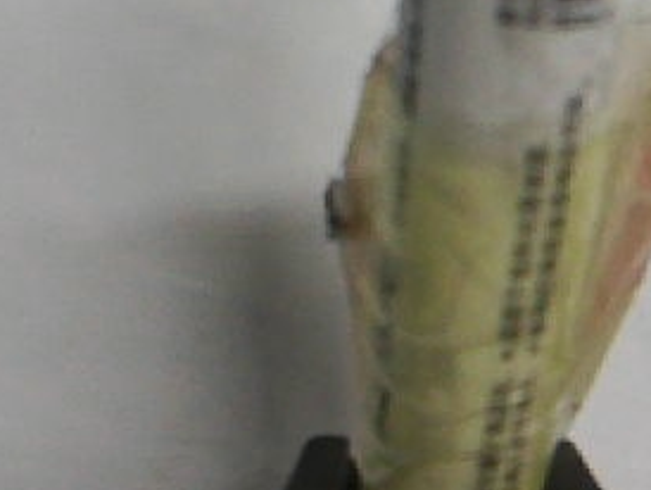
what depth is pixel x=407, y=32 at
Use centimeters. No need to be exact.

7 cm

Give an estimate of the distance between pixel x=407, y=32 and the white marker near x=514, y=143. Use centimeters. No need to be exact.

1 cm

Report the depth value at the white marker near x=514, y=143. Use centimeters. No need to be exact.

7 cm

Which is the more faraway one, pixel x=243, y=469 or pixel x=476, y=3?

pixel x=243, y=469

